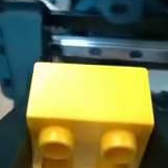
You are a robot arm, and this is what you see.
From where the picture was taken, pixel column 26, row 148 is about 3.3 inches away.
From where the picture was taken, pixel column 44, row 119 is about 3.3 inches away.
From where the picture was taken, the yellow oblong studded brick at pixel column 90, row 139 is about 3.6 inches away.
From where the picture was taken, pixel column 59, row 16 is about 7.4 inches away.
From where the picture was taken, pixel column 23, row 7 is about 6.9 inches away.
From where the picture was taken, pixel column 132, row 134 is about 3.5 inches away.
